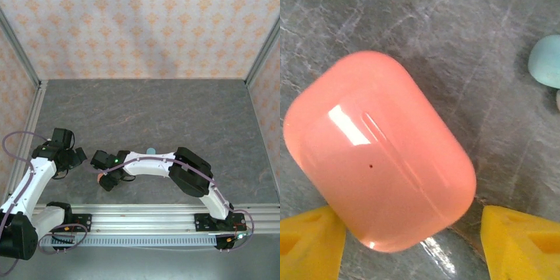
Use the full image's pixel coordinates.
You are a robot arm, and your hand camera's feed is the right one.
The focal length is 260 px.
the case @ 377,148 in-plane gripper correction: left by 0.4 inches; up by 1.3 inches
